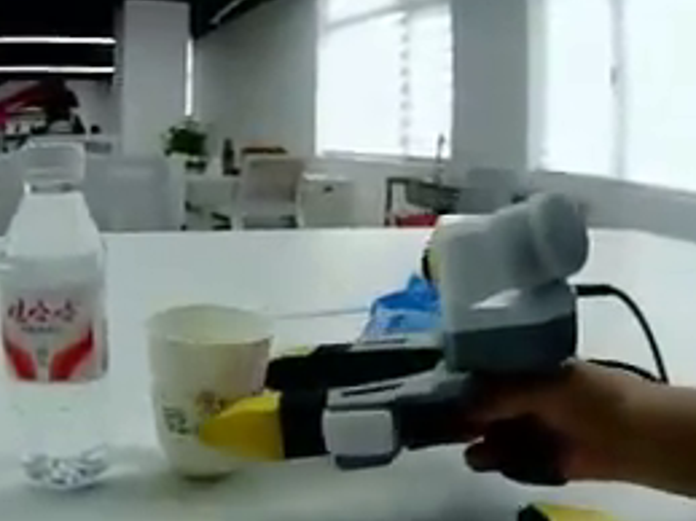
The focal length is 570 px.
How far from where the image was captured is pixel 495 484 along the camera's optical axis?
314mm

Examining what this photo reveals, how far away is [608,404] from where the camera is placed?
0.234 m

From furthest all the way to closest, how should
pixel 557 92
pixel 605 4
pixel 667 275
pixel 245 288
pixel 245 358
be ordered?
pixel 557 92 > pixel 605 4 > pixel 667 275 > pixel 245 288 > pixel 245 358

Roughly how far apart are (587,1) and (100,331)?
315.9cm

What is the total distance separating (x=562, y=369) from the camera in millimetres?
241

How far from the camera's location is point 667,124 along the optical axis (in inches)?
94.05

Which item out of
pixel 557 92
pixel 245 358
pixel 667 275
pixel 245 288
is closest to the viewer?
pixel 245 358

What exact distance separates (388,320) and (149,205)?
3.696 feet

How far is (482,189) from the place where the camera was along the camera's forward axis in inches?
122.52

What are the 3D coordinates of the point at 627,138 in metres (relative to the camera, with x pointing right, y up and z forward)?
(1.453, 0.589, 2.601)

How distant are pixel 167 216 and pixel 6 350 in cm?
124.0

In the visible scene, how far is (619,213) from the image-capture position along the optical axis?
2.632m

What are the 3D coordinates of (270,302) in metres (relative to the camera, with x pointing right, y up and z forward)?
(-0.090, -0.049, 0.655)

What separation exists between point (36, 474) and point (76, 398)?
5.6cm

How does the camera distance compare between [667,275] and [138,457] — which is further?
[667,275]

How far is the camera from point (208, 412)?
0.272 meters

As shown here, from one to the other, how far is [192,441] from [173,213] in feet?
4.053

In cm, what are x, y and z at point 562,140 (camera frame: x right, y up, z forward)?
(121.7, 63.5, 295.1)

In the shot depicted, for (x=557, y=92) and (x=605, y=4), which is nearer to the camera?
(x=605, y=4)

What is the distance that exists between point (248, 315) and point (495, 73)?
128.66 inches

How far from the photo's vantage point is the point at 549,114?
3007mm

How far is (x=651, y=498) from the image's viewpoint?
29.7 cm

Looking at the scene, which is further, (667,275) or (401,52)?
(401,52)
